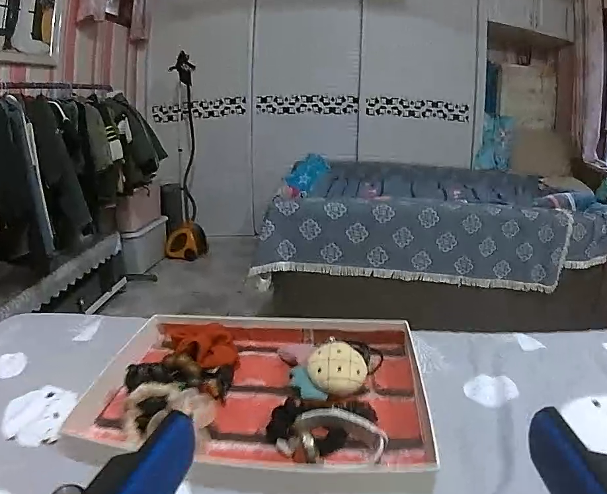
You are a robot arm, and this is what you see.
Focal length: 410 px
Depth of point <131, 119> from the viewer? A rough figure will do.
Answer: 240 cm
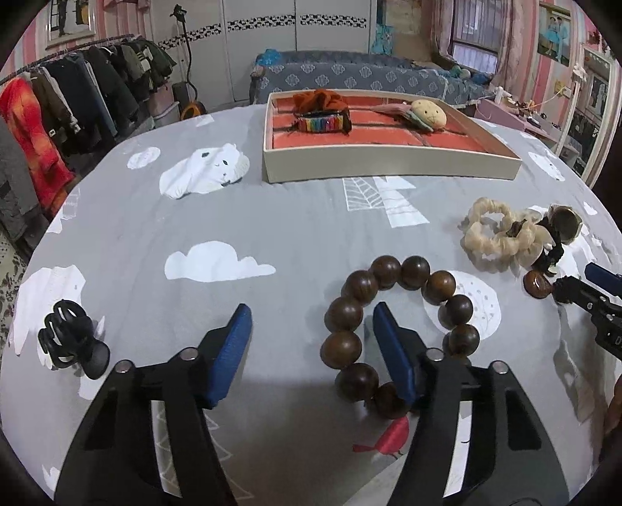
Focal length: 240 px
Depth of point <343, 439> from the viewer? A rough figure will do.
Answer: 9 cm
